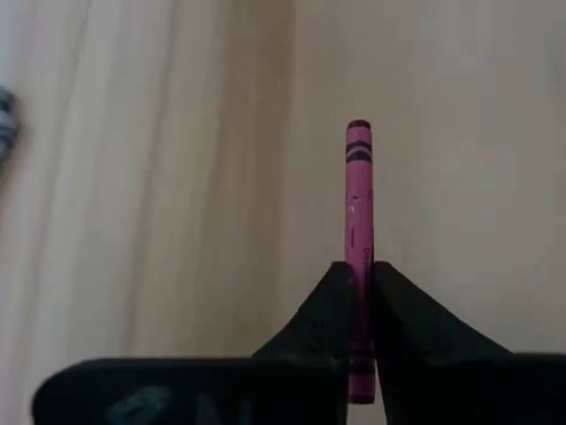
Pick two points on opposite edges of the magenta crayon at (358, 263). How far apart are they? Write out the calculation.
Physical size ≈ 7.6 cm
Edge pixels: (357, 120), (360, 403)
Size in pixels = √((360 − 357)² + (403 − 120)²) = 283 px
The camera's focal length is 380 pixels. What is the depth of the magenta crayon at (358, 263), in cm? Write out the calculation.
Distance from the camera = focal length × physical size ÷ size in pixels = 380 × 7.6 ÷ 283 = 10.2 cm
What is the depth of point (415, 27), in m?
0.14
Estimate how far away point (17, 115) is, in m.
0.15
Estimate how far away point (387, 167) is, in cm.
13.4
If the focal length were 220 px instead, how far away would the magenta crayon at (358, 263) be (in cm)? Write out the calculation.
Distance from the camera = focal length × physical size ÷ size in pixels = 220 × 7.6 ÷ 283 = 5.9 cm
